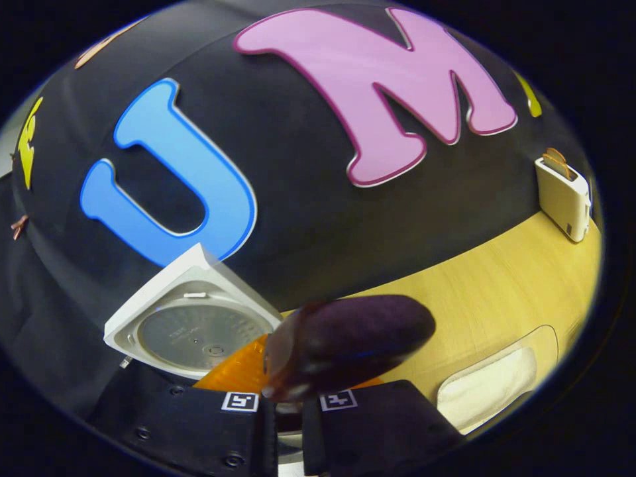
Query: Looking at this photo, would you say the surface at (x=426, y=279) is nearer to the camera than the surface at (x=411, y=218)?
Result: no
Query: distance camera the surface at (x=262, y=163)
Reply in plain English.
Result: Depth: 238 mm.
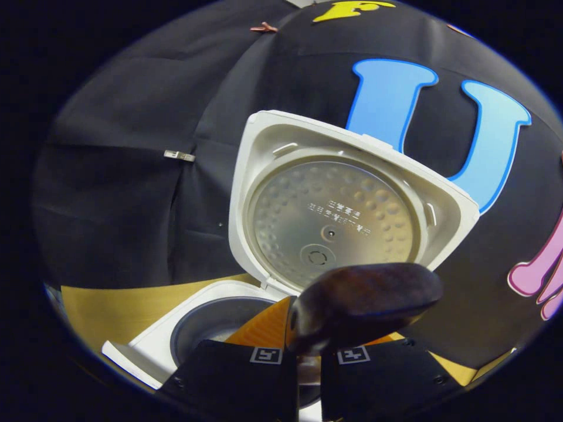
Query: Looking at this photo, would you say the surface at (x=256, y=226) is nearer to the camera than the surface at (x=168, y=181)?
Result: yes
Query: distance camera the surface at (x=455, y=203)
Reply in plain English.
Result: Depth: 106 mm.
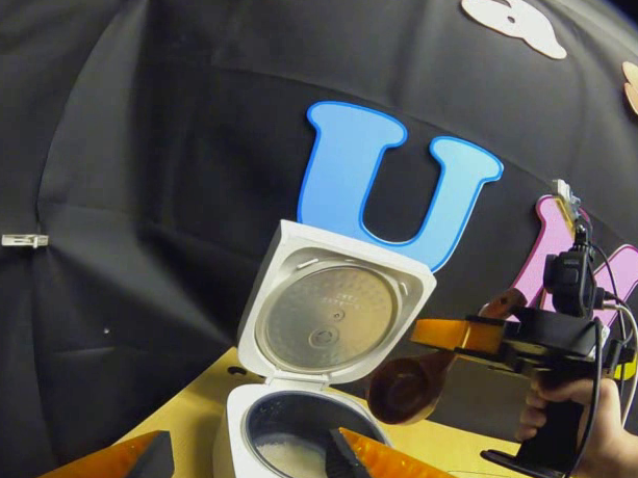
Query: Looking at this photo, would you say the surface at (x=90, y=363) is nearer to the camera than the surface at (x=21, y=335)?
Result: no
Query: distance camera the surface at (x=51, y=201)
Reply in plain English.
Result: Depth: 480 mm.
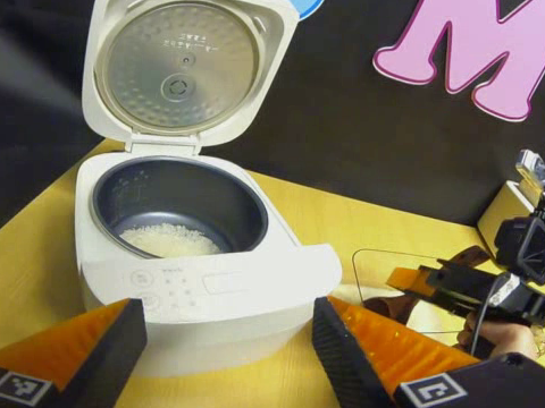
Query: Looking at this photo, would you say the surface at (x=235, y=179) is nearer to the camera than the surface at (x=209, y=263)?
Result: no
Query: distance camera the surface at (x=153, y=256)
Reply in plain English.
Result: Depth: 327 mm.
